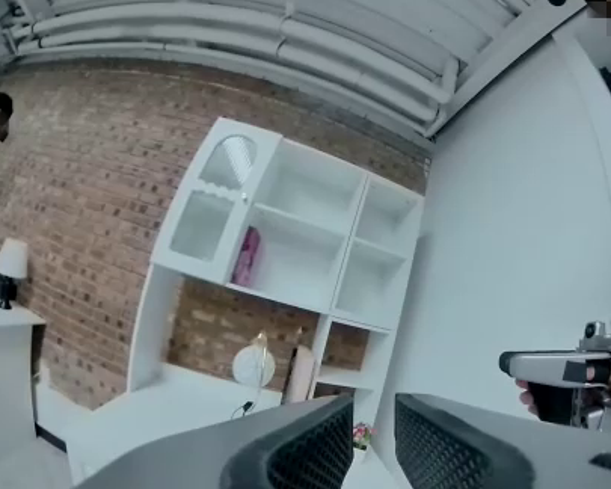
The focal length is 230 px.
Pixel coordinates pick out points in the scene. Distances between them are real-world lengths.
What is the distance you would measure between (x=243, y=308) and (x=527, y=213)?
132.1cm

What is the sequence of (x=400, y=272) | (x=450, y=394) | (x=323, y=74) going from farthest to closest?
(x=323, y=74) > (x=400, y=272) > (x=450, y=394)

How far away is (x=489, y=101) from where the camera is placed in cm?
102.0

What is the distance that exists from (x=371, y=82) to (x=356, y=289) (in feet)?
3.927

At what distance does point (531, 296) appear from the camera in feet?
1.568

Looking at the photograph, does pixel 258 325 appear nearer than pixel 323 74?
Yes

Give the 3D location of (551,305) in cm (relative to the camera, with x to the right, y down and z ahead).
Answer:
(70.9, 15.6, 40.2)

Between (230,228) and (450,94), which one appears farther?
(450,94)

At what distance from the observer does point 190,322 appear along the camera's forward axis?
1091mm

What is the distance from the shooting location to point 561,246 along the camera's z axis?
425mm

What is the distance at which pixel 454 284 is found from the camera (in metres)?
0.852

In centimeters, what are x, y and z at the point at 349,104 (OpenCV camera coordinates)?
(25.5, -98.1, 149.3)

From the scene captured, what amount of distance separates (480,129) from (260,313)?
1611mm

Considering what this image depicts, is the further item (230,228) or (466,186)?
(466,186)

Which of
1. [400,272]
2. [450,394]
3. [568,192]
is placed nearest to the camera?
[568,192]

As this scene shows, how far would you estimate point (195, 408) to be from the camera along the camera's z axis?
0.786m

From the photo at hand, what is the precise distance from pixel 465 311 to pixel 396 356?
49.7 centimetres

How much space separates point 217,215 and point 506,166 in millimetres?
1248

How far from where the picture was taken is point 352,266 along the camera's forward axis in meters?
1.146

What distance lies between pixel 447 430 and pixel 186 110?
179.1 centimetres

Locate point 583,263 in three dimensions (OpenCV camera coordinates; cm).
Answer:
(76.5, 1.5, 34.2)

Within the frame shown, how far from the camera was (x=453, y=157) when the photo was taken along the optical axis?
4.017 feet

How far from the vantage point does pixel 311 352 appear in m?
0.900
